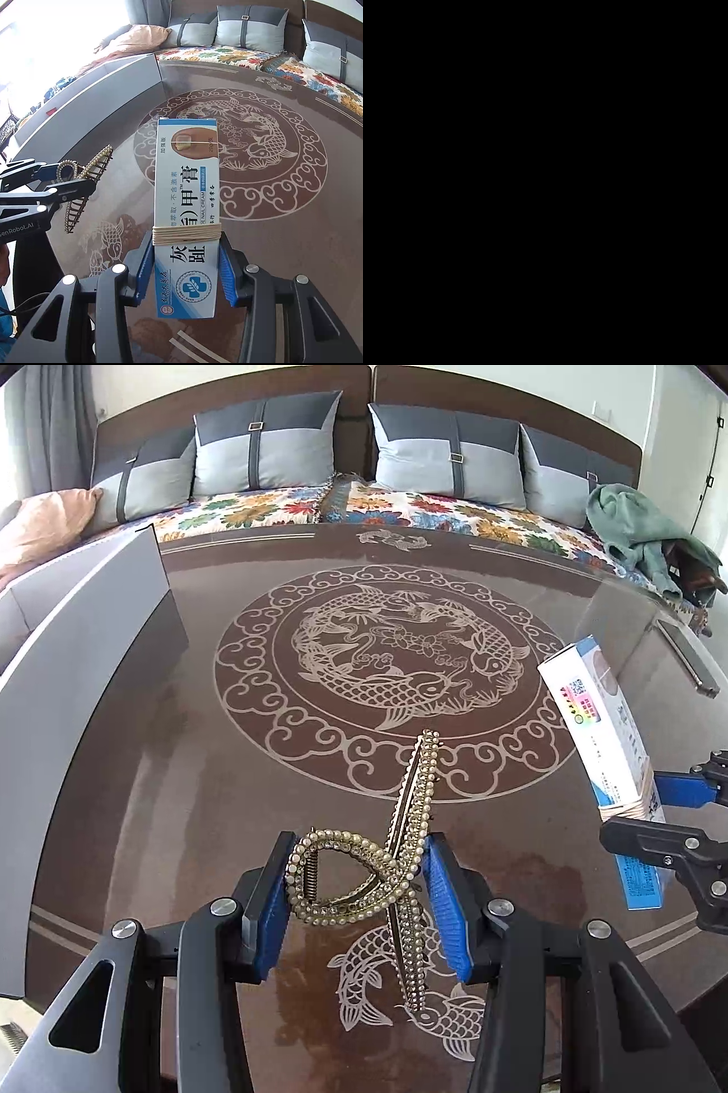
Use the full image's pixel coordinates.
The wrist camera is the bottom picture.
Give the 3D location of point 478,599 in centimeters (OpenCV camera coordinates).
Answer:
(13.8, -15.9, 38.0)

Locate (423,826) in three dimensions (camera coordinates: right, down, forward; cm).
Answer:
(1.9, 3.2, 10.8)

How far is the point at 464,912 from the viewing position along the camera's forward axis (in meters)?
0.073

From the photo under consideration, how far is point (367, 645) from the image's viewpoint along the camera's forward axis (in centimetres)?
30.7

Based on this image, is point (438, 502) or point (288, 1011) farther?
point (438, 502)

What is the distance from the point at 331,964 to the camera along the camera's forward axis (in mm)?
149

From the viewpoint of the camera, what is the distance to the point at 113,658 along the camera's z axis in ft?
0.917

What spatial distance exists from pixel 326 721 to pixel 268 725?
0.140ft

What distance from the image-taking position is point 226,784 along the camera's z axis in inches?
8.43

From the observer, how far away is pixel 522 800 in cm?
21.6

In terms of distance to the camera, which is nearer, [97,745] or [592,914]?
[592,914]

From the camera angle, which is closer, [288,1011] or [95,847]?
[288,1011]

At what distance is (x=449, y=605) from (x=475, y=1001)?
365mm

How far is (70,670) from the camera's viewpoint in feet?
0.699

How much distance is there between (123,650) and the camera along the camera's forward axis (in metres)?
0.298

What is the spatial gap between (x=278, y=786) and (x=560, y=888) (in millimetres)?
195

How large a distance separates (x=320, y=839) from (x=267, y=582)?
37.2 cm
